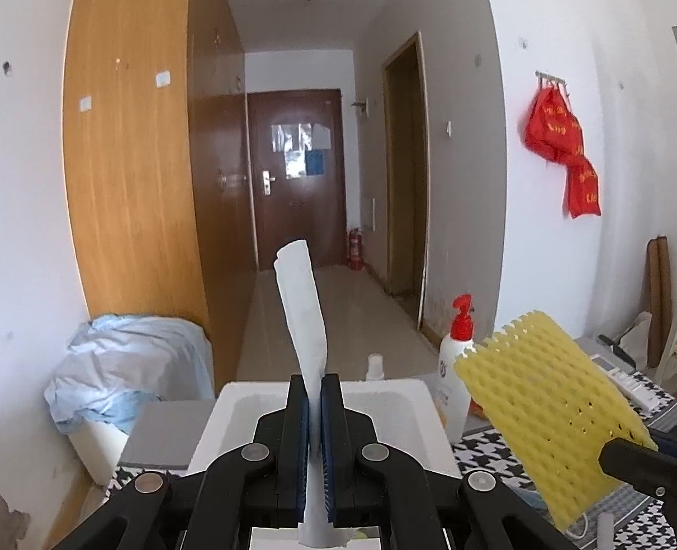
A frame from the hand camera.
* **the open white foam box located at (422, 409) to the surface at (468, 184) dist:** 1.59 m.
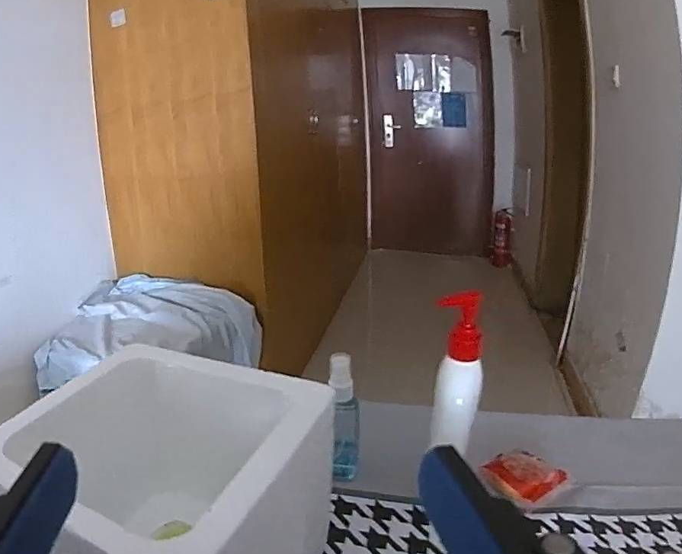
* **the red packet located at (525, 476) to the red-pump lotion bottle located at (456, 389) dist:** 0.14 m.
